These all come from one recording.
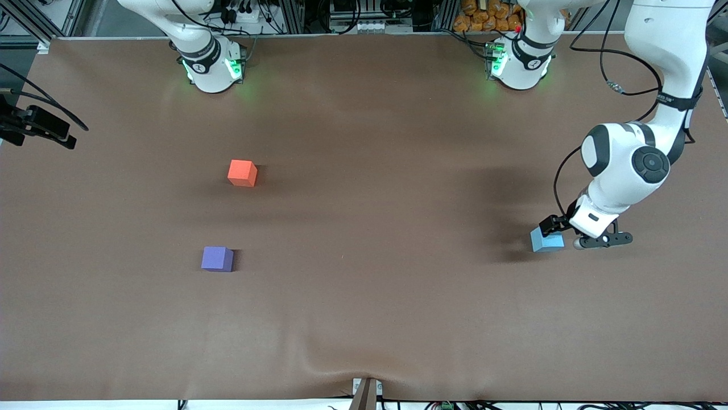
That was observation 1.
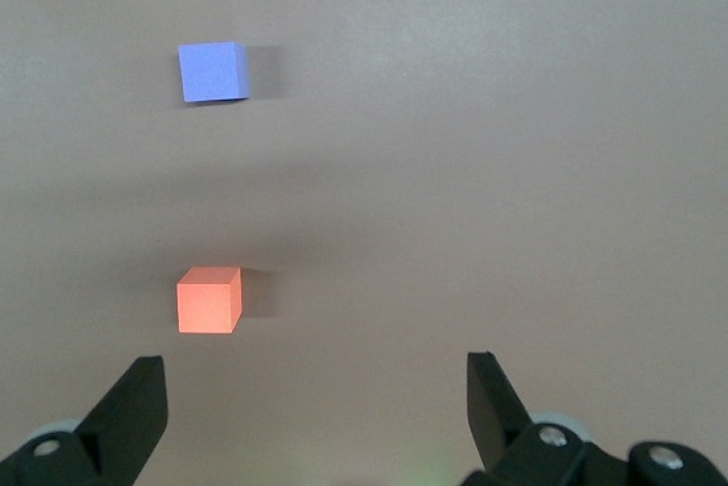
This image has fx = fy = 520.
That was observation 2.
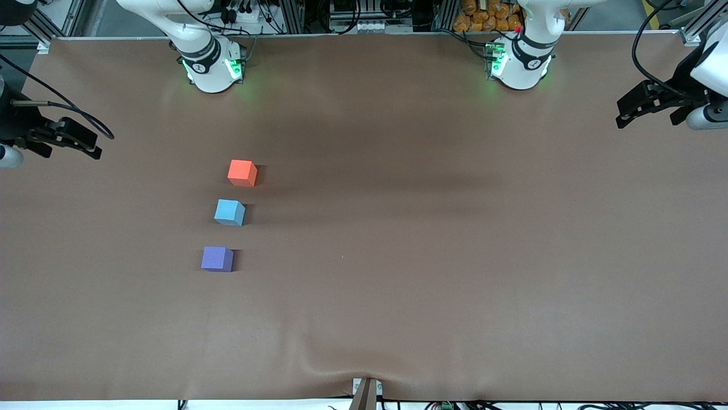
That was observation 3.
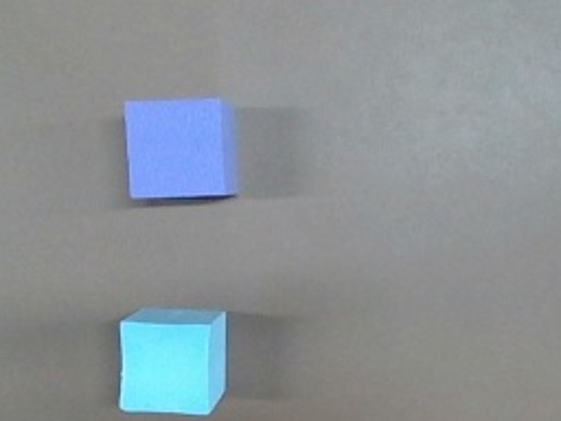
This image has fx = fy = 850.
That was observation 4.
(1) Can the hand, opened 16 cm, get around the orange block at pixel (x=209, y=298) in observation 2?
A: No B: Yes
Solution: B
